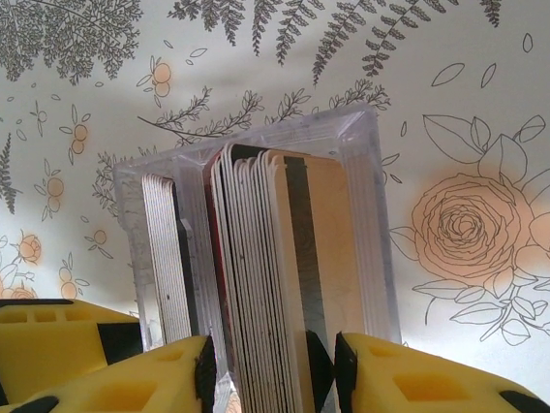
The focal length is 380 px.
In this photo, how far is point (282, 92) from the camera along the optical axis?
6.47 inches

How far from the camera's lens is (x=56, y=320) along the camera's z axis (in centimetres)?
15.4

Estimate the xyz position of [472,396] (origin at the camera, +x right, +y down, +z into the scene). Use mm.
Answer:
(32, 31, 62)

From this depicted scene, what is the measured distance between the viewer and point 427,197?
146 millimetres

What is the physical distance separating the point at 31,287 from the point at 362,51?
231mm

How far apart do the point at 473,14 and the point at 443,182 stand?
0.06m

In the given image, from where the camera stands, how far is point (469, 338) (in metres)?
0.14

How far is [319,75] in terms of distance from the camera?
0.16 metres

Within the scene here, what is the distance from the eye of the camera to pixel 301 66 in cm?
16.0

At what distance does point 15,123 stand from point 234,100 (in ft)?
0.49

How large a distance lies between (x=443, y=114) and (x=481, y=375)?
0.10 metres

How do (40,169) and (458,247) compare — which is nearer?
(458,247)

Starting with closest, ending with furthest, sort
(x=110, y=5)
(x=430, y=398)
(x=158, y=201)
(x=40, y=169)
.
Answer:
(x=430, y=398)
(x=158, y=201)
(x=110, y=5)
(x=40, y=169)

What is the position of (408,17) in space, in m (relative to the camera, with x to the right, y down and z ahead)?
(0.051, -0.072, 0.144)

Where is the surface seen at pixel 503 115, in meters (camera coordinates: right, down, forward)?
(0.082, -0.032, 0.135)

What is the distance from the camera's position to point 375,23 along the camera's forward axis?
149mm

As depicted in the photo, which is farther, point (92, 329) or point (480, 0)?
point (92, 329)

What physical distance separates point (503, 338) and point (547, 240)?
39 mm

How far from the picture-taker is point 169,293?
123 millimetres

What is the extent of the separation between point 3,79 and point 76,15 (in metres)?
0.07

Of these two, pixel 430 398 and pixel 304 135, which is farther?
pixel 304 135

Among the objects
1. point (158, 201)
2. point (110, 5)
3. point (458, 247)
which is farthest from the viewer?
point (110, 5)

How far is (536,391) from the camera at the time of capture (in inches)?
5.39
